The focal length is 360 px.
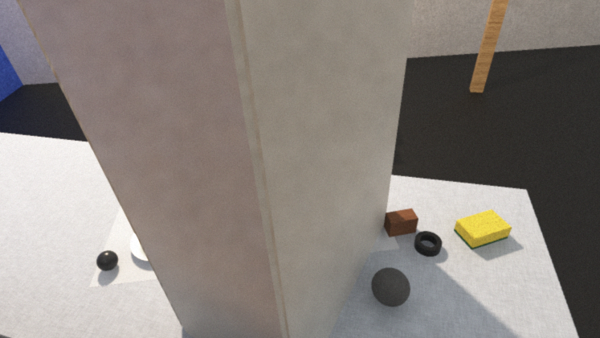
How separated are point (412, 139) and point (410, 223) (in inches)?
74.88

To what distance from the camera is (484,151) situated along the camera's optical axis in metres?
2.40

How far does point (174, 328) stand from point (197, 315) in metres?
0.14

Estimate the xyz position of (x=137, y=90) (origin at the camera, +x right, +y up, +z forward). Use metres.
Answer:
(-0.129, 0.062, 0.275)

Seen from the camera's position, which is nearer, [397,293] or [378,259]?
[397,293]

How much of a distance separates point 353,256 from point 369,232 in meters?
0.09

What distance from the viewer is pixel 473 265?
72.0 cm

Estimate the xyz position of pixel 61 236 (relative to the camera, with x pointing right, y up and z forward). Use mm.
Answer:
(-576, -162, 829)

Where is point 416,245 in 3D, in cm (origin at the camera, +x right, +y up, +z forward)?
(23.7, -15.7, 74.7)

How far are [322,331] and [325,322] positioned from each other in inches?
0.55

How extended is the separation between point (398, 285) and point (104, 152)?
502 millimetres

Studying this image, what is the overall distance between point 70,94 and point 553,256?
2.06m

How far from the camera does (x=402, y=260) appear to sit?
73.6cm

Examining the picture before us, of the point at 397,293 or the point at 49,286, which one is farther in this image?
the point at 49,286

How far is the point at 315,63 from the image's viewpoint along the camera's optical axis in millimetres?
296

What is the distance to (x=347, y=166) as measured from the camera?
1.481ft

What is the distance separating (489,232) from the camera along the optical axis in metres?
0.74

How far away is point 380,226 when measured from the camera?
0.78 meters

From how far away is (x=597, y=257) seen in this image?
174.1cm

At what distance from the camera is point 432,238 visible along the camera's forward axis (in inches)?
29.90
